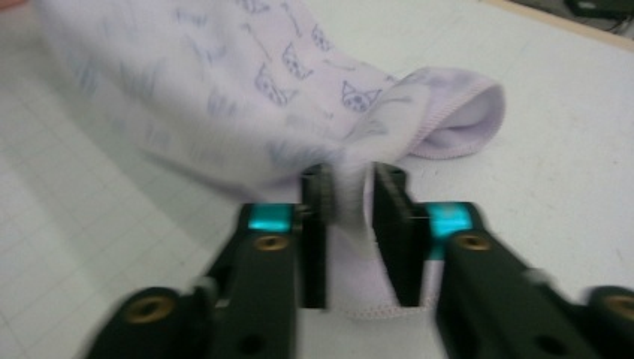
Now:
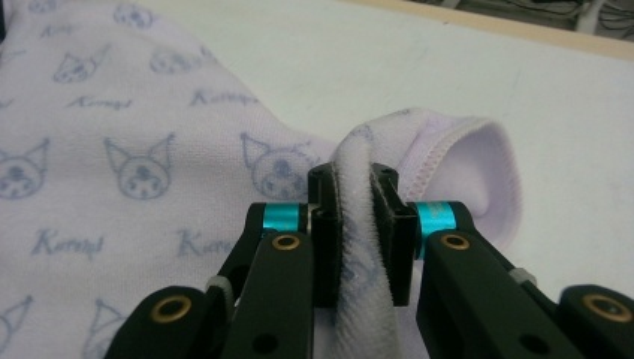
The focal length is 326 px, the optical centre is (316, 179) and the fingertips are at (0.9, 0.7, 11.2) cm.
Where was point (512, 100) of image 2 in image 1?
[517, 59]
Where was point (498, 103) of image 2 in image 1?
[507, 60]
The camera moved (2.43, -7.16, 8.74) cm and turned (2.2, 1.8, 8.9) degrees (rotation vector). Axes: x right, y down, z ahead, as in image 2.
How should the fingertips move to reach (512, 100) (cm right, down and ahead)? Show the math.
Same point in image 1: (517, 59)
Lens distortion: small
With the camera's turn undone = (517, 59) rotated by (-2.2, -1.8, -8.9) degrees = (481, 47)
Parallax in y = 47 − 100 = -53 px
Pixels from centre = 47 − 179 = -132 px
Depth = (focal length × move down − pixels from centre × move ahead) ÷ parallax = (326 × (-7.16) − (-132) × 8.74) ÷ (-53) = (-2334.16 − (-1153.68)) ÷ (-53) = -1180.48 ÷ (-53) = 22.3 cm
Right of the camera = (x − centre x) × depth ÷ focal length = (512 − 316) × 22.3 ÷ 326 = 13.4 cm
Down from the camera = (y − centre y) × depth ÷ focal length = (100 − 179) × 22.3 ÷ 326 = -5.4 cm
From the fingertips = (right, down, depth) − fingertips = (13.4, -5.4, 22.3) − (0.9, 0.7, 11.2) = (12.5, -6.1, 11.1) cm
Would closing now pinch that exact spot? no
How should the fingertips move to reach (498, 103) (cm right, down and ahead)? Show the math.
Same point in image 1: (507, 60)
Lens distortion: small
With the camera's turn undone = (507, 60) rotated by (-2.2, -1.8, -8.9) degrees = (472, 49)
Parallax in y = 49 − 103 = -54 px
Pixels from centre = 49 − 179 = -130 px
Depth = (focal length × move down − pixels from centre × move ahead) ÷ parallax = (326 × (-7.16) − (-130) × 8.74) ÷ (-54) = (-2334.16 − (-1136.2)) ÷ (-54) = -1197.96 ÷ (-54) = 22.2 cm
Right of the camera = (x − centre x) × depth ÷ focal length = (498 − 316) × 22.2 ÷ 326 = 12.4 cm
Down from the camera = (y − centre y) × depth ÷ focal length = (103 − 179) × 22.2 ÷ 326 = -5.2 cm
From the fingertips = (right, down, depth) − fingertips = (12.4, -5.2, 22.2) − (0.9, 0.7, 11.2) = (11.5, -5.9, 11.0) cm
Would closing now pinch that exact spot? no
